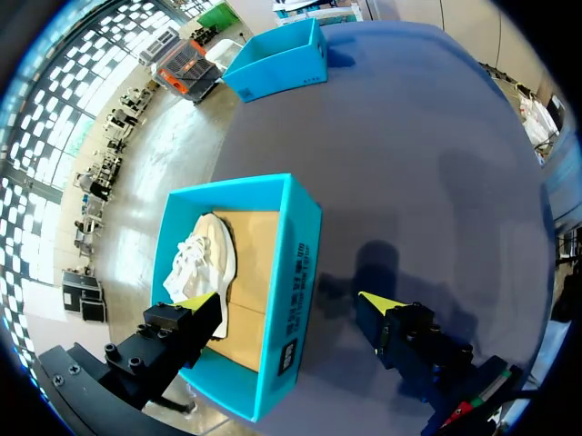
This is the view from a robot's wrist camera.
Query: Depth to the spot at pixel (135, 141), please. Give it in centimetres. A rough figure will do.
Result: 417
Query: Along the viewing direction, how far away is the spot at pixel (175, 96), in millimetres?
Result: 3565
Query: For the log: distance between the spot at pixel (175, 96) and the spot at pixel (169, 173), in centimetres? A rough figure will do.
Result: 317
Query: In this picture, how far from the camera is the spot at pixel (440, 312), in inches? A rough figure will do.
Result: 9
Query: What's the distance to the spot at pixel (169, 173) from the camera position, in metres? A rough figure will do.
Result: 2.27
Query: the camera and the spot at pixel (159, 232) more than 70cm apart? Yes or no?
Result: No.
